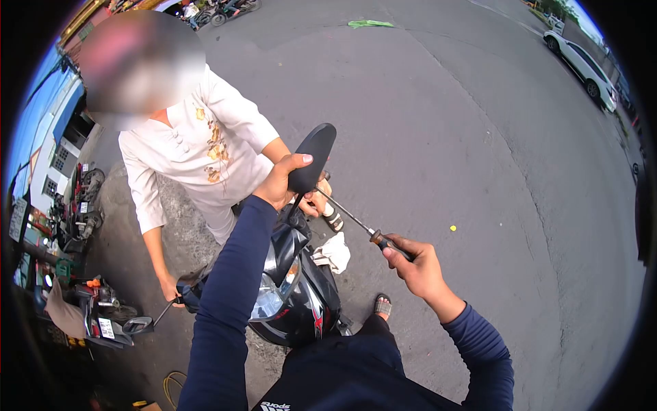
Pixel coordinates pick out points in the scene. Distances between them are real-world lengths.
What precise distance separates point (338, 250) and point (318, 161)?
61.1 cm

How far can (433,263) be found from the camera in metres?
0.308

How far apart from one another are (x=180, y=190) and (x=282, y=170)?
1.935m

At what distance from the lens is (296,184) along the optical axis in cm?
36.0

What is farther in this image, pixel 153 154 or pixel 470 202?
pixel 470 202

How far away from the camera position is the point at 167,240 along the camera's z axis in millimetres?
1525

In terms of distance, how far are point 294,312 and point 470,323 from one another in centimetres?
50.7

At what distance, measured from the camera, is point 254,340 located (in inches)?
47.65

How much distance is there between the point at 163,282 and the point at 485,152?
238.3 centimetres

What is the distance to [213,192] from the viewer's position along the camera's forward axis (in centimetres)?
68.0

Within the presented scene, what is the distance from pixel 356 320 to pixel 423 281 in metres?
1.158

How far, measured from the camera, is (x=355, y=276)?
137.9 cm

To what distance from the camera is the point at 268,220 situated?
1.151ft

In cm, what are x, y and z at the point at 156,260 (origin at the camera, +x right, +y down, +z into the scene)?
(-53.6, 14.9, 47.3)

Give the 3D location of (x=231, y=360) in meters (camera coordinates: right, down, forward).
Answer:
(-0.146, 0.221, 0.230)

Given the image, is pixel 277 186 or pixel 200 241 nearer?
pixel 277 186

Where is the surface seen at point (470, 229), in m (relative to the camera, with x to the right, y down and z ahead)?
(1.091, 0.135, 1.377)

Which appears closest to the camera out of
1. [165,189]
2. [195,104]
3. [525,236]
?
[195,104]

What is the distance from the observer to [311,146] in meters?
0.322

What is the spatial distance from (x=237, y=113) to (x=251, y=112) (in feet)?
0.137

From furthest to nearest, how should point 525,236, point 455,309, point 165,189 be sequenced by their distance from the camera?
point 165,189 > point 525,236 > point 455,309

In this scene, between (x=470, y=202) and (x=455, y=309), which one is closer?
(x=455, y=309)

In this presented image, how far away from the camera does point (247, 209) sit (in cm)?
32.9
